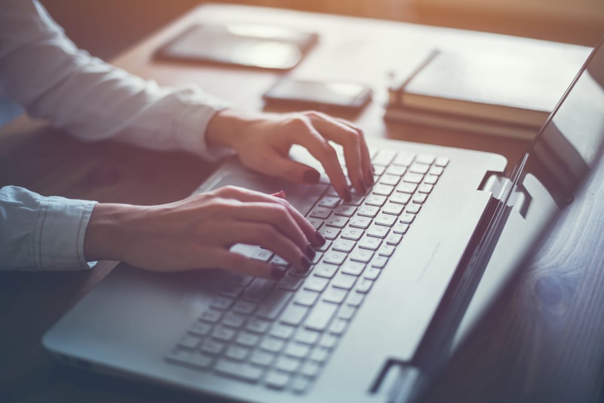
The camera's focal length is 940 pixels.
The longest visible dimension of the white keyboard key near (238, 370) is 3.4 cm.
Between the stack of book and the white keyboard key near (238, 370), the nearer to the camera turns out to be the white keyboard key.
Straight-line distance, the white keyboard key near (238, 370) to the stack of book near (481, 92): 43.3 cm.
